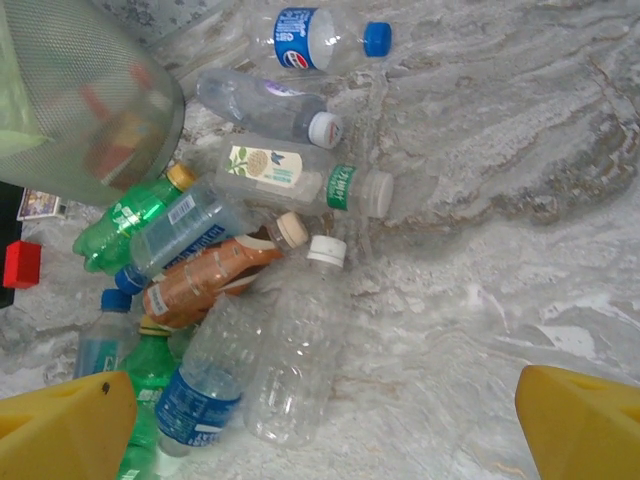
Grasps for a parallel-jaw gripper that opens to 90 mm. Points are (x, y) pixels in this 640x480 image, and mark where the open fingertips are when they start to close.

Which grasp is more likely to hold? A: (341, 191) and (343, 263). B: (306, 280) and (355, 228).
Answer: B

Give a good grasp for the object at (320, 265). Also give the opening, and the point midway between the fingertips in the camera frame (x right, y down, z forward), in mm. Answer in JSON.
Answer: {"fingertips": [[320, 287], [350, 233]], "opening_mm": 54, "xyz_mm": [12, 18, 344]}

